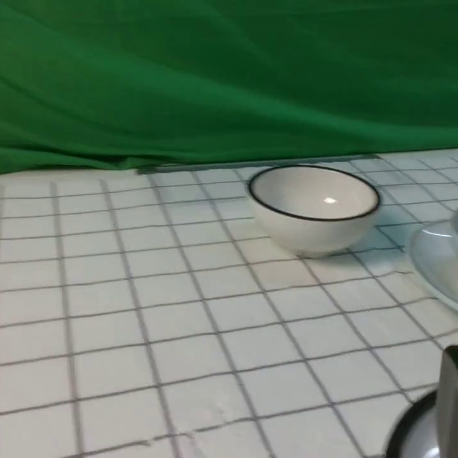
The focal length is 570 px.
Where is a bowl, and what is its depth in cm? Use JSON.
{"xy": [315, 204], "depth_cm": 51.7}
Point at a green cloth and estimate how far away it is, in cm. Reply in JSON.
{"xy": [13, 84], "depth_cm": 56.2}
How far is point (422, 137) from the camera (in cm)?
73.4
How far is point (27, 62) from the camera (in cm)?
55.7
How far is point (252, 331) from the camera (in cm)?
39.4
